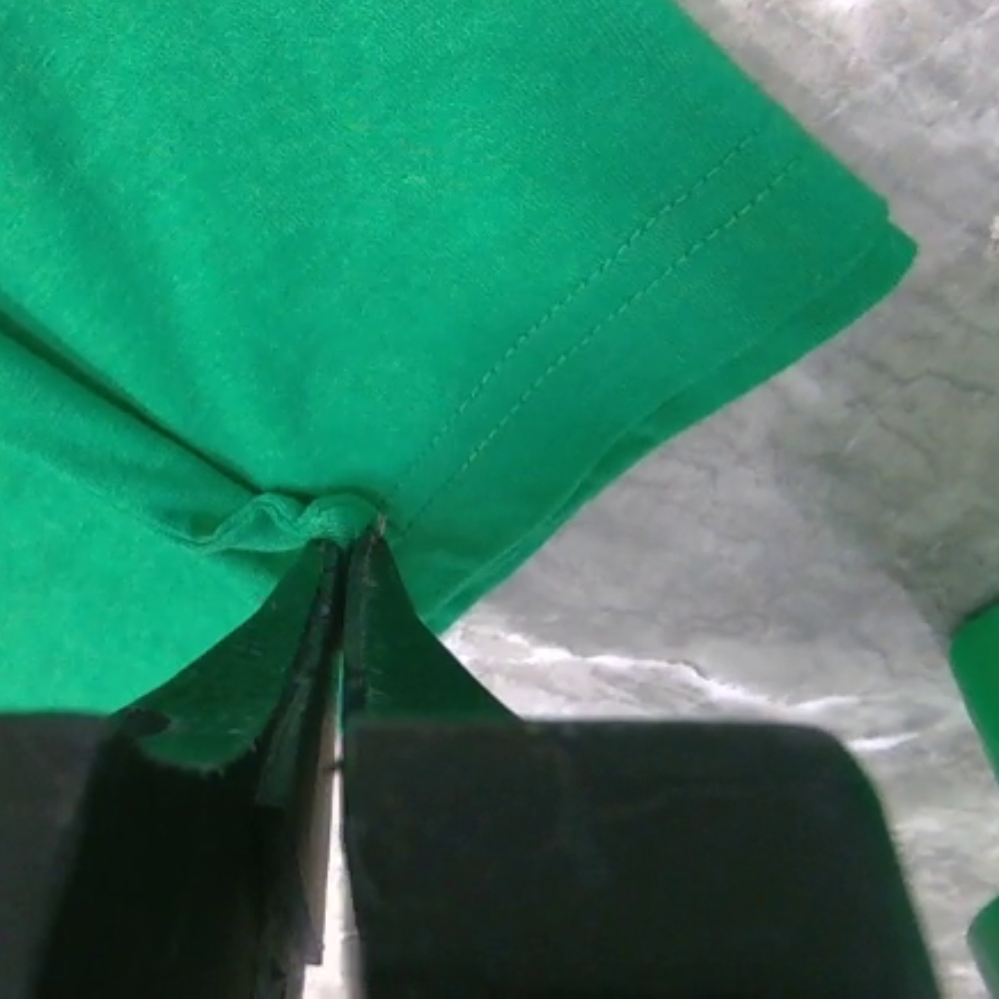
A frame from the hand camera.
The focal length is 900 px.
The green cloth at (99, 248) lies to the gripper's left.
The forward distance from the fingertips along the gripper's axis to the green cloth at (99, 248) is 2 cm.
